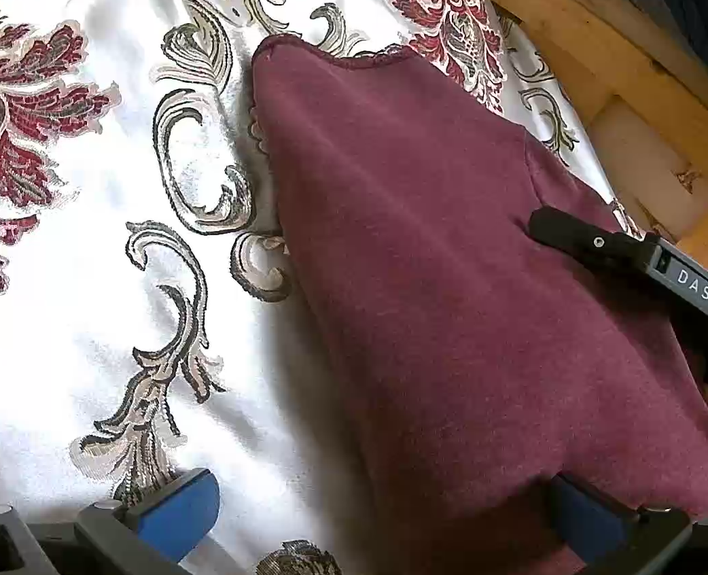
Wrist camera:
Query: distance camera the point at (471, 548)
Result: roughly 12.7 cm
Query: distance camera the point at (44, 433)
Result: roughly 12.4 cm
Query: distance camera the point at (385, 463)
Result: roughly 15.6 cm
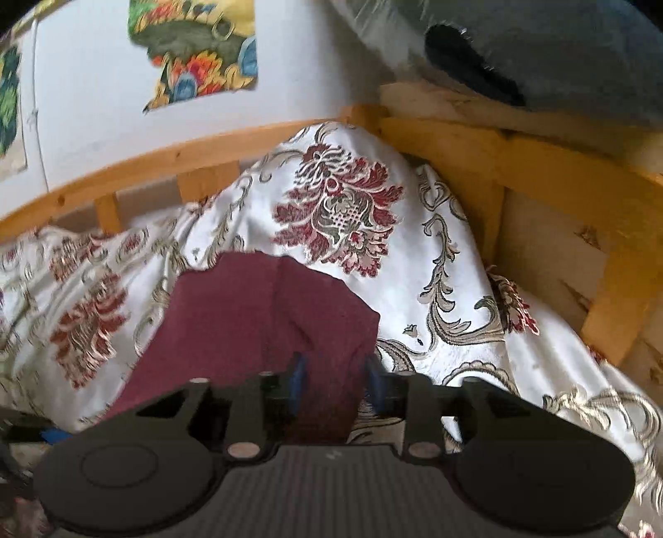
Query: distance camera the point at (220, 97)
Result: roughly 48.4 cm
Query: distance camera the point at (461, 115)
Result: roughly 30.6 cm
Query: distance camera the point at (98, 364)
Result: roughly 28.4 cm
